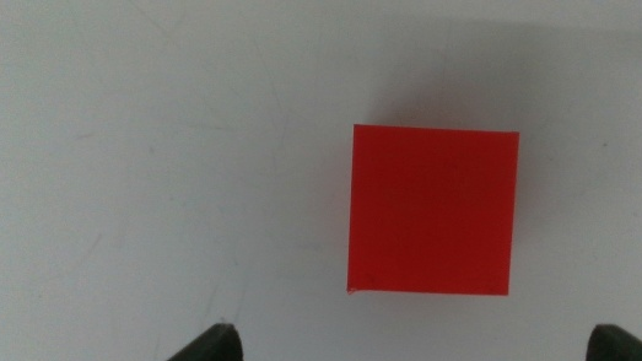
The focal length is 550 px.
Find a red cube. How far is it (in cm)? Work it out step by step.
Position in the image: (433, 173)
Endpoints: (429, 291), (436, 129)
Span in pixels = √((436 − 429)² + (291 − 129)²) = 162 px
Physical span ≈ 5.0 cm
Depth = focal length × physical span ÷ span in pixels = 550 × 5.0 ÷ 162 = 17.0 cm
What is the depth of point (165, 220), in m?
0.213
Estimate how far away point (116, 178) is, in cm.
21.0
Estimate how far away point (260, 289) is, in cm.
21.7
